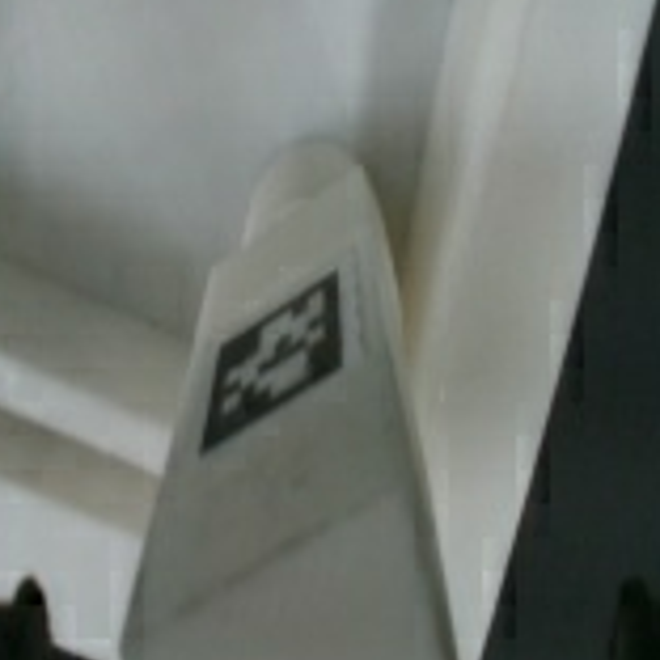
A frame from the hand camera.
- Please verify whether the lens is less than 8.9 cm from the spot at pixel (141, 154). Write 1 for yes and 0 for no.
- 0
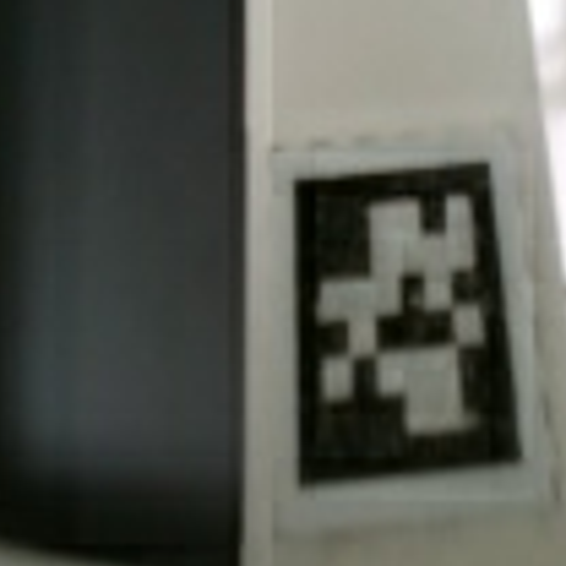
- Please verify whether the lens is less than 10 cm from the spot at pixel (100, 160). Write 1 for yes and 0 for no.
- 0
